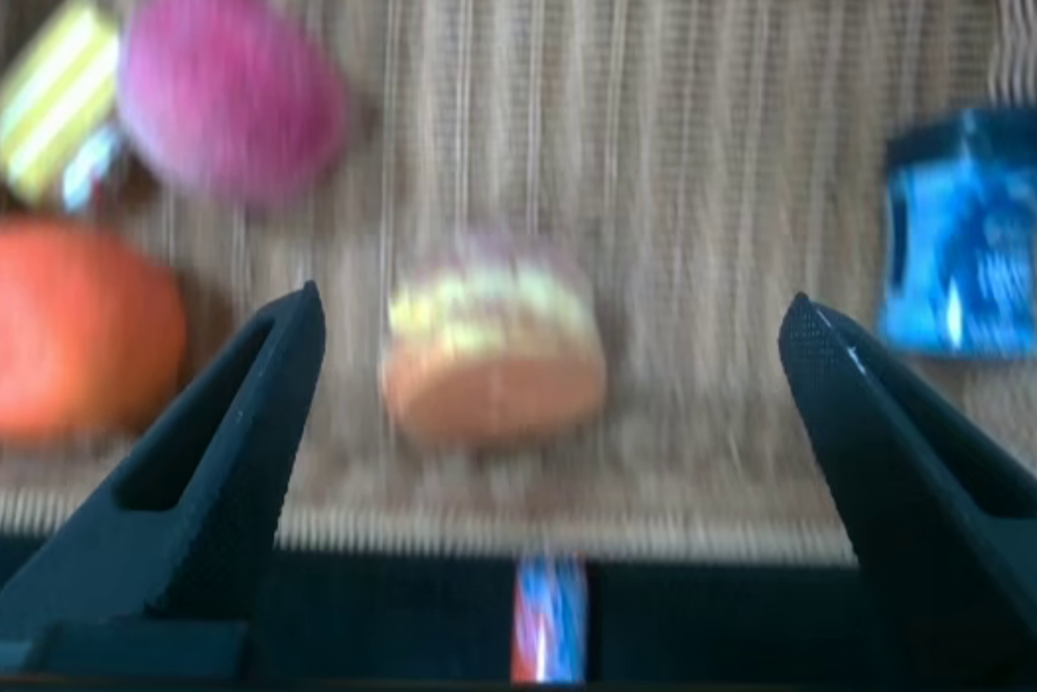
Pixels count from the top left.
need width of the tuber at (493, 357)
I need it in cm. Close to 6.8 centimetres.
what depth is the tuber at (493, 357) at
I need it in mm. I'd estimate 190 millimetres.
